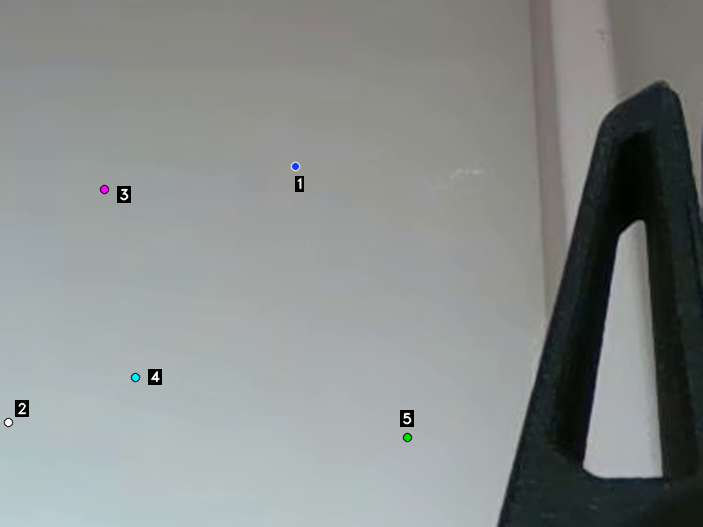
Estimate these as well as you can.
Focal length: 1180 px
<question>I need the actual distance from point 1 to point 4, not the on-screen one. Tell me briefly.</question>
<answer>About 7.8 cm apart.</answer>
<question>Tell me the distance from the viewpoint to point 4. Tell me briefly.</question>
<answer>Depth: 31.8 cm.</answer>
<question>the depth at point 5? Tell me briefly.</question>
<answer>29.4 cm, roughly.</answer>
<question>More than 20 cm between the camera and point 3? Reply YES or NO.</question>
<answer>YES</answer>
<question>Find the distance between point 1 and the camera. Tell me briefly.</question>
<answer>Depth: 35.6 cm.</answer>
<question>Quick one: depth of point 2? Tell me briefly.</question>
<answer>The depth is 31.5 cm.</answer>
